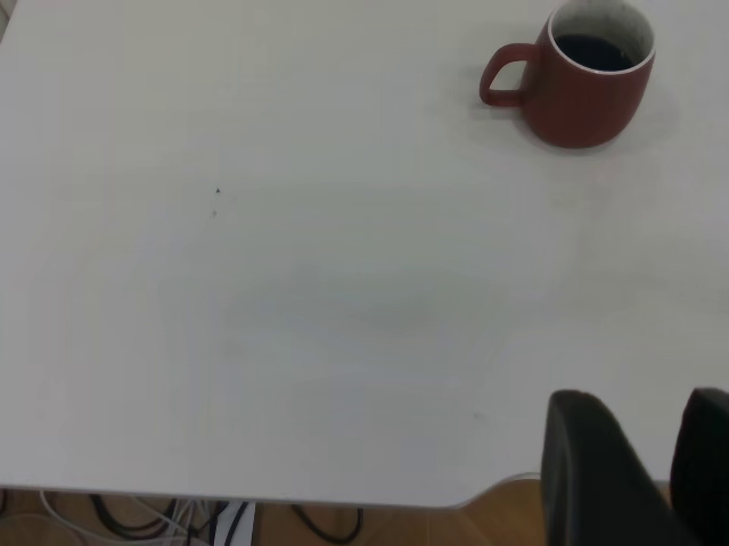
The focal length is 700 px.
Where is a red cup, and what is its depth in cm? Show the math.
Position in the image: (586, 85)
Opposite edges: (537, 40), (638, 106)
Apparent size = √((638 - 537)² + (106 - 40)²) = 121 px
Physical size ≈ 9.4 cm
Distance from the camera = focal length × physical size / apparent size = 700 × 9.4 / 121 = 54.4 cm
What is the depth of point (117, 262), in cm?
54.1
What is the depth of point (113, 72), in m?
0.63
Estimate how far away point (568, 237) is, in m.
0.54
